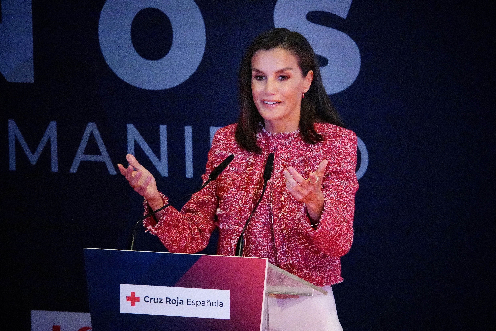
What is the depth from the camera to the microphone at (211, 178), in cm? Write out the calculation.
Edge pixels: (128, 243), (233, 154)
True size across the view ≈ 29.0 cm
Size in the image = √((233 − 128)² + (243 − 154)²) = 138 px
Focal length ≈ 3250 px
Distance = focal length × true size / size in the image = 3250 × 29.0 / 138 = 683.0 cm
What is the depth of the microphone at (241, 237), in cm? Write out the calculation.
Edge pixels: (273, 154), (237, 256)
True size across the view ≈ 22.8 cm
Size in the image = √((273 − 237)² + (256 − 154)²) = 108 px
Distance = focal length × true size / size in the image = 3250 × 22.8 / 108 = 686.1 cm
